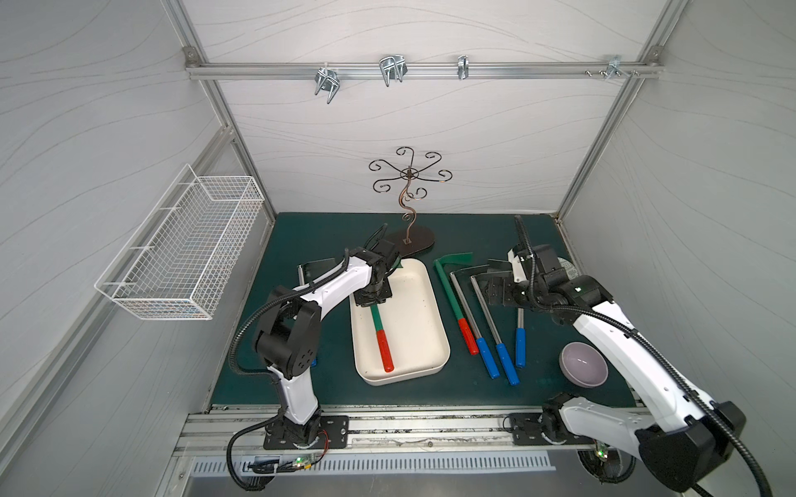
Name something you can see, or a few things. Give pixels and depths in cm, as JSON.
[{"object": "purple bowl", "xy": [587, 366], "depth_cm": 83.6}, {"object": "white wire basket", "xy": [207, 222], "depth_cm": 77.7}, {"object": "metal jewelry tree stand", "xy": [408, 172], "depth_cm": 90.9}]
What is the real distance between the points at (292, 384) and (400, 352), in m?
0.394
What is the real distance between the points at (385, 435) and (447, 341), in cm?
27.5
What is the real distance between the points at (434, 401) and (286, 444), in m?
0.376
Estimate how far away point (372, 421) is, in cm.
78.1
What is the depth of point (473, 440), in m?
0.743
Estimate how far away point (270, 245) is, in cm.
116.4
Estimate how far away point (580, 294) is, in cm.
51.2
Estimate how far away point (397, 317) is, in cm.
95.7
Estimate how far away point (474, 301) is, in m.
0.991
